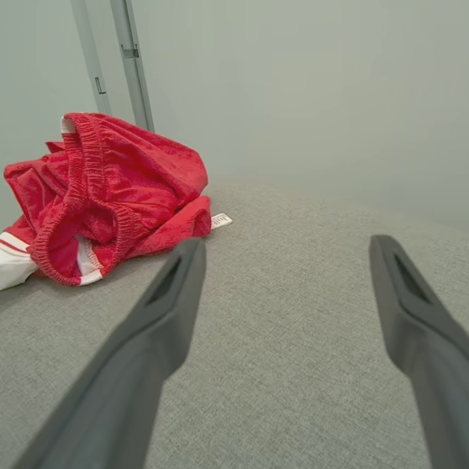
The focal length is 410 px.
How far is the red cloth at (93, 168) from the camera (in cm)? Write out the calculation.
Actual span ≈ 14.6 cm
Endpoints: (72, 114), (128, 257)
Span in pixels = √((128 - 72)² + (257 - 114)²) = 154 px
Distance = focal length · actual span / span in pixels = 410 · 14.6 / 154 = 38.9 cm
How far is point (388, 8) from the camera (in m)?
0.661
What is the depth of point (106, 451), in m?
0.059
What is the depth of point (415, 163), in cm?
73.0
